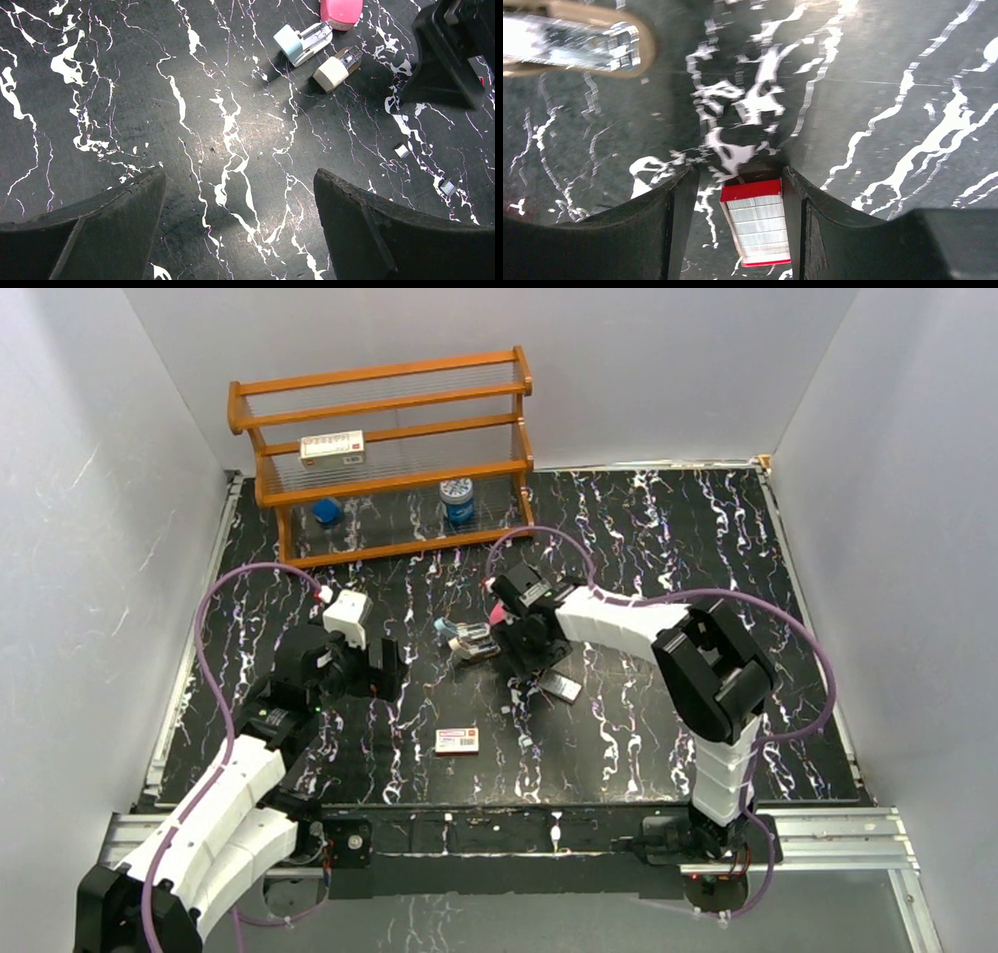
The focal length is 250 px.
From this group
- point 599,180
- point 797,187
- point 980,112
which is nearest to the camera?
point 797,187

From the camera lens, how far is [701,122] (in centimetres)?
13.3

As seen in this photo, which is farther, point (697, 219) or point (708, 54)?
point (697, 219)

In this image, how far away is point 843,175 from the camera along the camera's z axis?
0.15 metres

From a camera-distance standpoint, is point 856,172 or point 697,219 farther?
point 697,219

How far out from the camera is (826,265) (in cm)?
6.2

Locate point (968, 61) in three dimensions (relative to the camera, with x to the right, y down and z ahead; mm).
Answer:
(101, -38, 116)

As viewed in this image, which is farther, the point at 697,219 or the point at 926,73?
the point at 697,219

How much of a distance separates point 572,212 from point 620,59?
0.404ft

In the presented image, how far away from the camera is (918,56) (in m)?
0.12

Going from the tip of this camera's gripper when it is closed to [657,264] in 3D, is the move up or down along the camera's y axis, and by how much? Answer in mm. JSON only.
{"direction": "down", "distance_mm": 23}

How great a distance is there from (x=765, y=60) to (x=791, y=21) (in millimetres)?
19

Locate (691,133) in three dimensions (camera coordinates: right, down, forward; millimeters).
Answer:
(-32, -5, 137)

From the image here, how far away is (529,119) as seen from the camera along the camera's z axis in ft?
0.43

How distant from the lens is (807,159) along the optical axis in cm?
14.6

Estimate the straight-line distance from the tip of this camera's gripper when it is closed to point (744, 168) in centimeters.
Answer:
0.5

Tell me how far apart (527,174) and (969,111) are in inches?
9.99

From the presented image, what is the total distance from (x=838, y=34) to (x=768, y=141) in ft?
0.20

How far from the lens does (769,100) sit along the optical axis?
12.7cm

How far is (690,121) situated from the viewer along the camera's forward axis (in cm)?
13.3

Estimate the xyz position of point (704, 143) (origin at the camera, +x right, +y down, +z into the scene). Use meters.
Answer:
(-0.026, 0.001, 0.141)

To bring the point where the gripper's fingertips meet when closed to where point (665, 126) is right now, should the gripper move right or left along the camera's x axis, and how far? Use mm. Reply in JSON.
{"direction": "left", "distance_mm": 38}

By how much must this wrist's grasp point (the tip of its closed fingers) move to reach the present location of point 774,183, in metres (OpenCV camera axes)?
(0.022, 0.007, 0.002)

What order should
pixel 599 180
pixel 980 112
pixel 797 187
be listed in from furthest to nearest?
pixel 599 180 > pixel 980 112 > pixel 797 187

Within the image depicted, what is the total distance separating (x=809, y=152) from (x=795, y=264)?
6.3cm

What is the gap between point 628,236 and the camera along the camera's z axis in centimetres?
6.3

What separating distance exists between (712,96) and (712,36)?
0.03 meters
